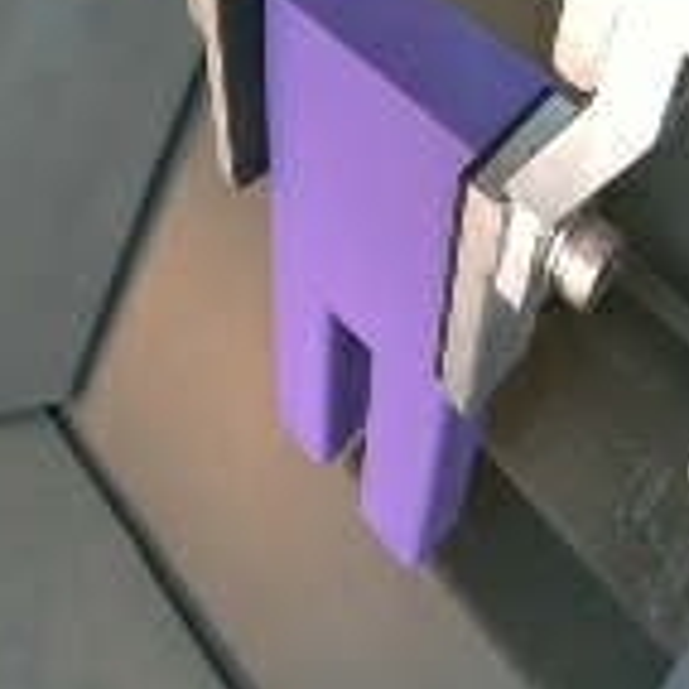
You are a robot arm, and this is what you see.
> Can the camera see the block right now? Return a boolean.
True
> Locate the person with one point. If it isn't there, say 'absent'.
absent
> In this picture, how far from the camera is pixel 643,676 (cm)? Digits only.
24.9
